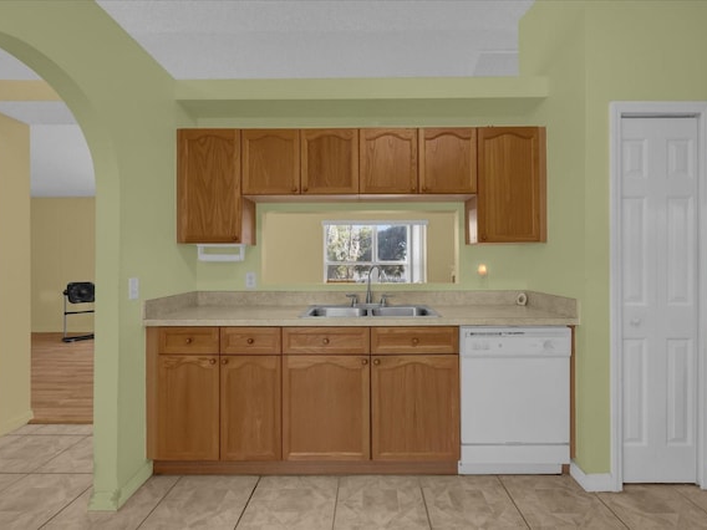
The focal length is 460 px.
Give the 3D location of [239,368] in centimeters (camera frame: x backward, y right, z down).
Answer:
(-264, -65, 60)

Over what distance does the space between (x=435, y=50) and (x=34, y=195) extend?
8294 millimetres

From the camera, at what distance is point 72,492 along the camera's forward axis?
250cm

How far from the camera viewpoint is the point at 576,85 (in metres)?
2.51

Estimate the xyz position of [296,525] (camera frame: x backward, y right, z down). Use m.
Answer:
(-2.15, -0.26, 1.23)

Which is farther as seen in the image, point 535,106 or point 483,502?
point 535,106

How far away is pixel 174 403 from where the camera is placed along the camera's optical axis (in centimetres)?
265

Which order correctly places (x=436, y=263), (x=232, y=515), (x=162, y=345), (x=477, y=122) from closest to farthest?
(x=232, y=515), (x=162, y=345), (x=477, y=122), (x=436, y=263)

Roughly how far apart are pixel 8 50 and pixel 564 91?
2.78 meters

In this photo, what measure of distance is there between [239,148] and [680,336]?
284 cm

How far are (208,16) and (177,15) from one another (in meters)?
0.20

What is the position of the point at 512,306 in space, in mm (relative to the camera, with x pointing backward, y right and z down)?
(-3160, 1110, 292)

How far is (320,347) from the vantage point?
2629mm

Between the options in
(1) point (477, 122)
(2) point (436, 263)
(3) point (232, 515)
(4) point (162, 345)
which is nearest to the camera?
(3) point (232, 515)

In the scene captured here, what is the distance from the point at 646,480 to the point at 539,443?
1.90 ft

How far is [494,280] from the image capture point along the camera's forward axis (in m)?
3.33

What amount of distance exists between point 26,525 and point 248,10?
314 cm

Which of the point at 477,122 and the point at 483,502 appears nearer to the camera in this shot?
the point at 483,502

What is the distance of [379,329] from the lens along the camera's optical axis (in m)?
2.62

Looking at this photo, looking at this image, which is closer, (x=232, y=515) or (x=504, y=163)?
(x=232, y=515)

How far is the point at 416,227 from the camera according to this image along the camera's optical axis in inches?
184

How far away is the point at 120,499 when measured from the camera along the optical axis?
235 cm

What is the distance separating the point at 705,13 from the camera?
7.91 ft
